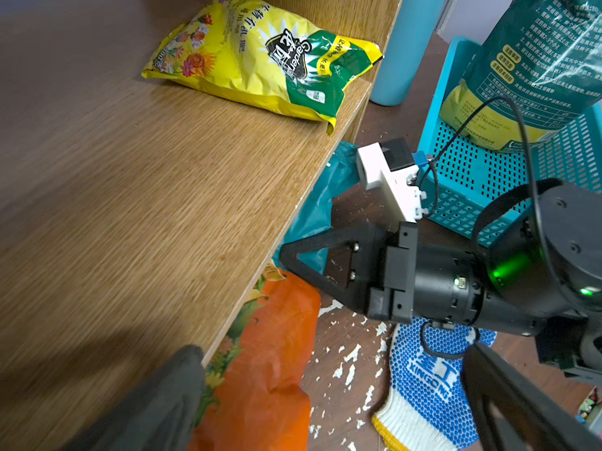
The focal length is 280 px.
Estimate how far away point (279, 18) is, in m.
0.20
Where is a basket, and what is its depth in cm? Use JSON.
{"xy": [480, 172], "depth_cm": 46.6}
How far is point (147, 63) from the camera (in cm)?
18.8
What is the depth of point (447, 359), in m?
0.29
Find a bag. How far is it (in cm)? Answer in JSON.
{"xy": [250, 54], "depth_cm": 18.1}
